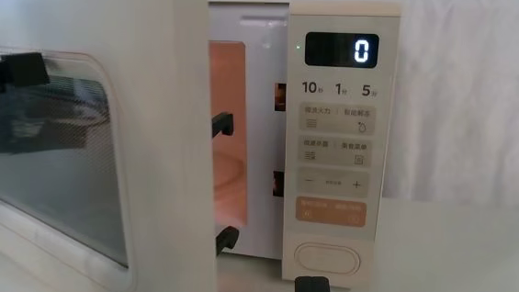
physical length of the orange key: 58 millimeters
the button at [329, 261] to the orange key at [331, 211] straight line: 49 millimeters
the orange key aperture needed: 21 millimeters
